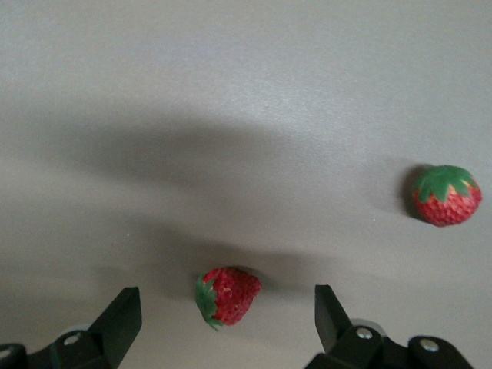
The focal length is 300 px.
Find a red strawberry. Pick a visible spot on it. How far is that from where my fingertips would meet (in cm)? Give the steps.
Where the fingertips would meet: at (228, 294), depth ≈ 16.4 cm
Red strawberry: at (447, 192), depth ≈ 14.8 cm
Ahead = object depth − fingertip depth = 14.8 − 16.4 = -1.6 cm
Right of the fingertips ≈ 11.1 cm
Down from the fingertips ≈ -5.6 cm
Distance = √(ahead² + right² + down²) = √((-1.6)² + 11.1² + (-5.6)²) = 12.5 cm
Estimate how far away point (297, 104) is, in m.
0.159
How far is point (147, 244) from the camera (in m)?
0.172
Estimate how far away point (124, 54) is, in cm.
15.3
